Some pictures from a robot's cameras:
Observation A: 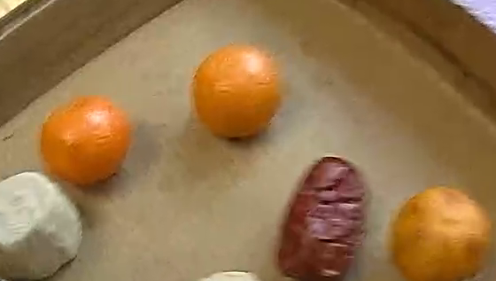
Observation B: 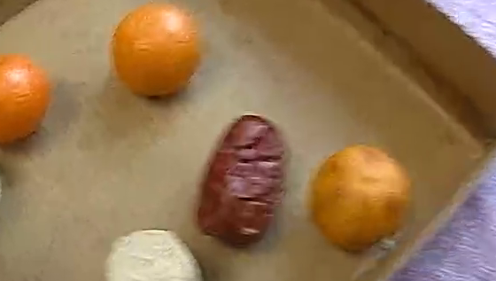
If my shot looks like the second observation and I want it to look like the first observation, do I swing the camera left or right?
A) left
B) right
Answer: A
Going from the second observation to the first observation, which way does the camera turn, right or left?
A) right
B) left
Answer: B
